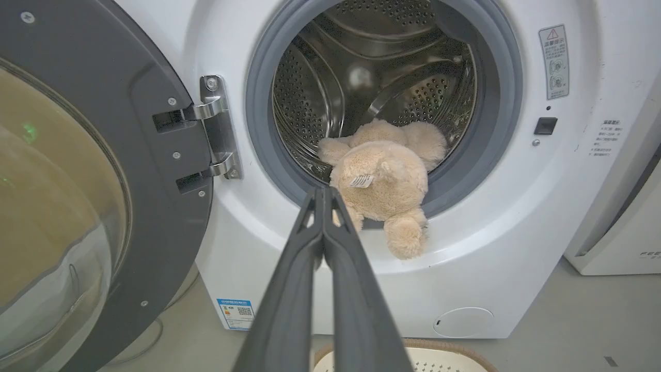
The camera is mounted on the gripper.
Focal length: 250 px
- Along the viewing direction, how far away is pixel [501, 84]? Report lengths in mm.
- 282 mm
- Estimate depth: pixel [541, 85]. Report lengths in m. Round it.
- 0.28 m
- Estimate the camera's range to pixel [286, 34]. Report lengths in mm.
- 272 mm
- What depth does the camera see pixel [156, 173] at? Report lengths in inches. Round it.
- 10 in
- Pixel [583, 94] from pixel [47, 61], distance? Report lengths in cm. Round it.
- 52 cm
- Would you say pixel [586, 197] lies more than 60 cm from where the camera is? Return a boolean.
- False
